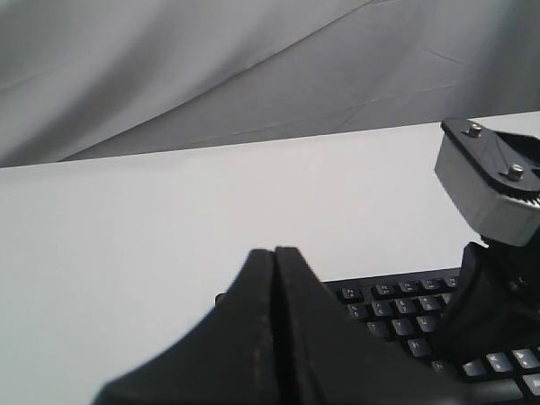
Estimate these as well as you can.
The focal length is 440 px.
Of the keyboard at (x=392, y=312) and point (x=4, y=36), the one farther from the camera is point (x=4, y=36).
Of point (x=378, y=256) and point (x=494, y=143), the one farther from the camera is point (x=378, y=256).
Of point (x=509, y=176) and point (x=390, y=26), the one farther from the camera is point (x=390, y=26).
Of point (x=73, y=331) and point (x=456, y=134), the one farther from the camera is point (x=73, y=331).
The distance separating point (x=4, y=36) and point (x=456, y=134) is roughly 83.4 cm.
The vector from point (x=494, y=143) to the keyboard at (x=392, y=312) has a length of 17.6 cm.
